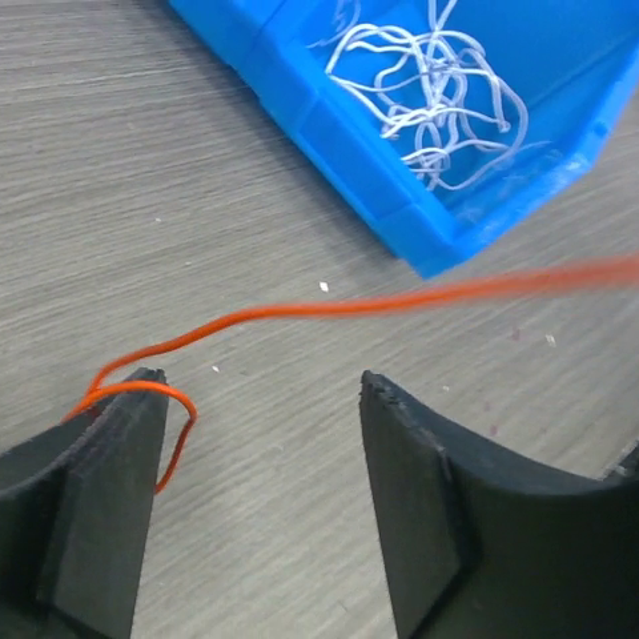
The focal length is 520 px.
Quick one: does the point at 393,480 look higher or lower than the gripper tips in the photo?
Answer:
Lower
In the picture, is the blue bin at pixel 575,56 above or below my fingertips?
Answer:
Above
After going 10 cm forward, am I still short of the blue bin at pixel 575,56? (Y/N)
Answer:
Y
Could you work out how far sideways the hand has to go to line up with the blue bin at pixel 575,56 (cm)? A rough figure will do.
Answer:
Right 22 cm
